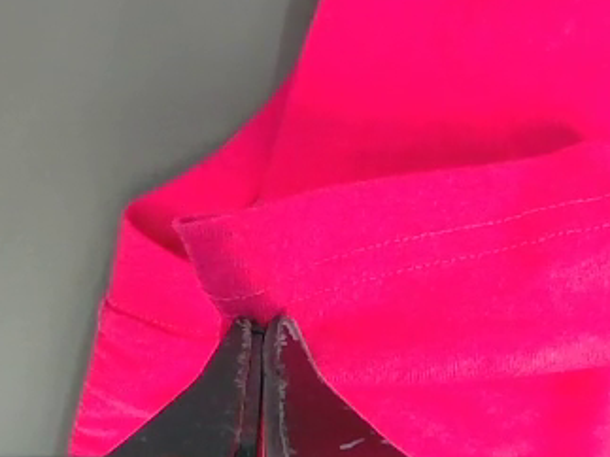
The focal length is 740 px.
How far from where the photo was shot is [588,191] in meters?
0.188

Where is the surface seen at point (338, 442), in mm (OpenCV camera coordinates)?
(4, 24, 84)

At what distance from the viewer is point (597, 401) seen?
0.213 m

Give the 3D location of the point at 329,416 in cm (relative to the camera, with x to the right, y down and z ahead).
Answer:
(0.3, 2.4, 9.3)

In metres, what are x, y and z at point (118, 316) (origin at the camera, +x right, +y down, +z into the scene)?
(-0.051, 0.024, 0.197)

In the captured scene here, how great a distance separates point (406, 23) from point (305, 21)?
0.089 ft

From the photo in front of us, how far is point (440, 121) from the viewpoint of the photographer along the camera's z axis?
193 mm

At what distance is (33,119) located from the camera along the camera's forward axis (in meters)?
0.191

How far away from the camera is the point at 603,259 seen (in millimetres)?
187

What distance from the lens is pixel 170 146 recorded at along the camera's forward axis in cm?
19.7

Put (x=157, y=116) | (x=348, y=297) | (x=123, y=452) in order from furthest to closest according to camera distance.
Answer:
(x=157, y=116) > (x=348, y=297) > (x=123, y=452)

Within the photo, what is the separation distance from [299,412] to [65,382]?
0.421 ft

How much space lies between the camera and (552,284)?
7.29 inches

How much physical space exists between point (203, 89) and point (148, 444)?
0.421 ft

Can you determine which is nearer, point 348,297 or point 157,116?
point 348,297

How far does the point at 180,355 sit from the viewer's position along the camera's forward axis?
0.648ft

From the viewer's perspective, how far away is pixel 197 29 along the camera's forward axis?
0.635ft

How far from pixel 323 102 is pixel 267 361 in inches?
3.61

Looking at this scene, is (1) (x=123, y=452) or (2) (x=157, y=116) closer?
(1) (x=123, y=452)

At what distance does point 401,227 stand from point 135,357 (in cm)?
8.0

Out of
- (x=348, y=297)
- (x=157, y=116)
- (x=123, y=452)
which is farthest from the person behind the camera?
(x=157, y=116)

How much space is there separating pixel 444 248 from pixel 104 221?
0.090 m
